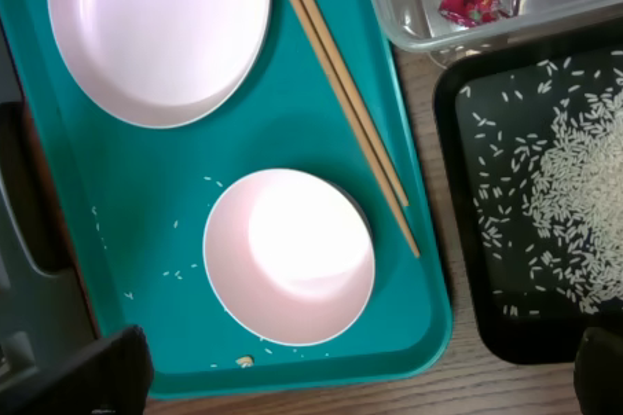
finger-to-pink-white plate at (158, 4) gap - 33.2 cm
measured fingertip distance to the chopstick at (319, 50) - 24.8 cm
required lateral move for the teal tray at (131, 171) - left
TCP to the teal tray along tool axis - 26.6 cm
